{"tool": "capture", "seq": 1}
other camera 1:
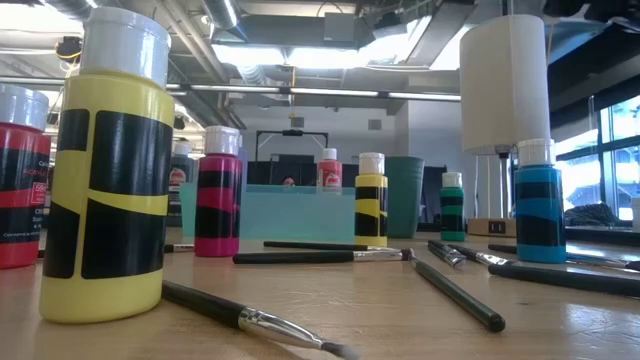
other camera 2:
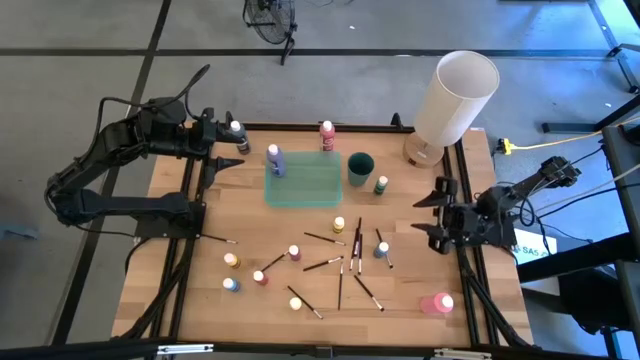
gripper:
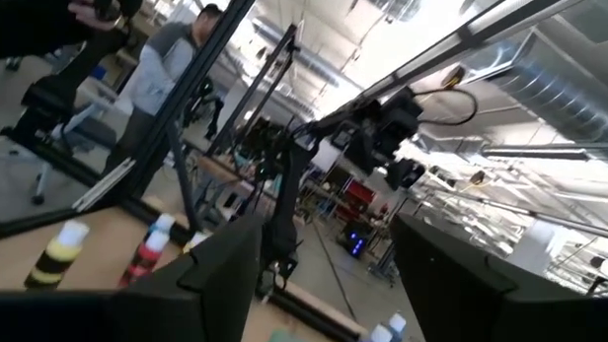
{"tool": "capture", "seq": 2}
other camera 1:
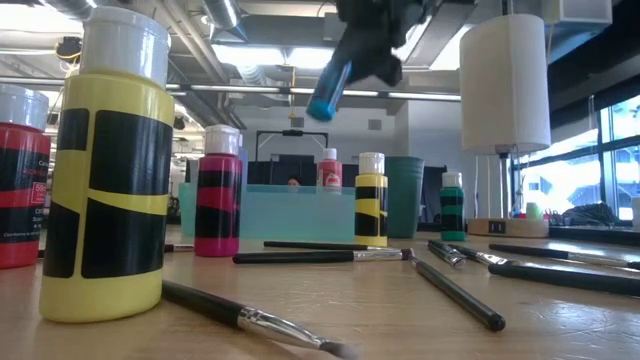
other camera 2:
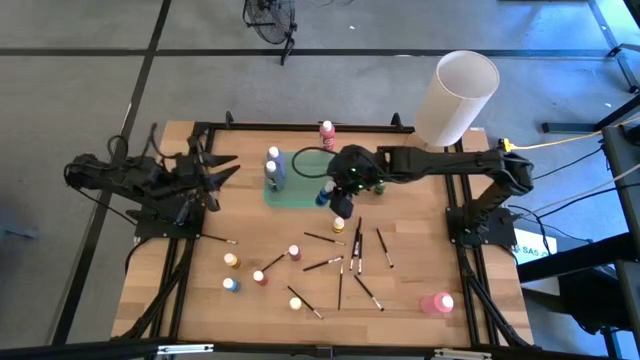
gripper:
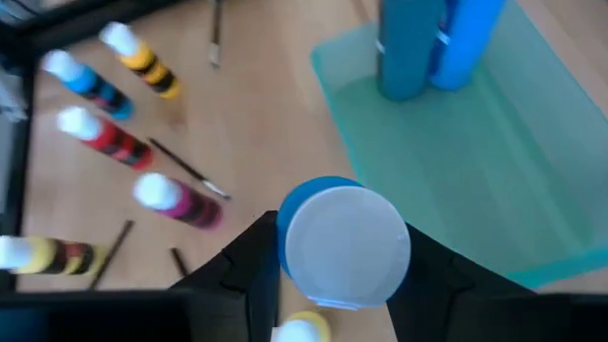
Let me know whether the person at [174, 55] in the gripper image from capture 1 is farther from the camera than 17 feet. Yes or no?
No
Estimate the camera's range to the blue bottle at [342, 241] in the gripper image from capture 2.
Approx. 0.2 feet
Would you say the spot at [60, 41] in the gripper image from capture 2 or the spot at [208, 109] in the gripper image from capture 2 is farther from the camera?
The spot at [60, 41] in the gripper image from capture 2
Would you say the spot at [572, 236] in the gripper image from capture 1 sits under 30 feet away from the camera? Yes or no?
Yes
